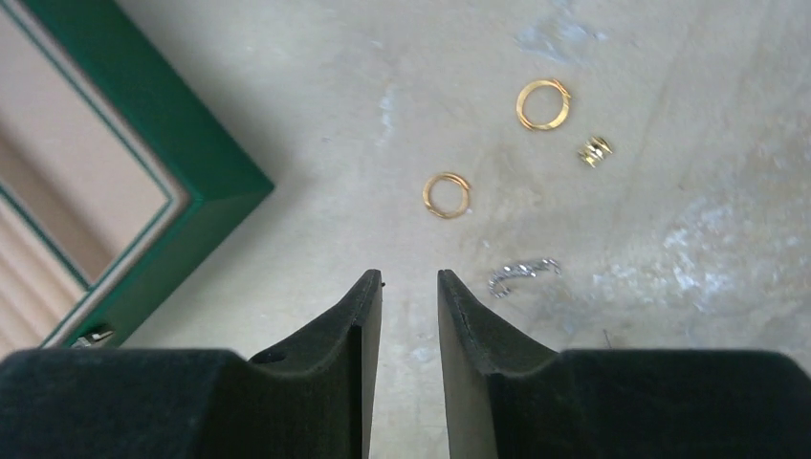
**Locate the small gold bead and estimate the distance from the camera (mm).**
(x=594, y=151), 188 mm

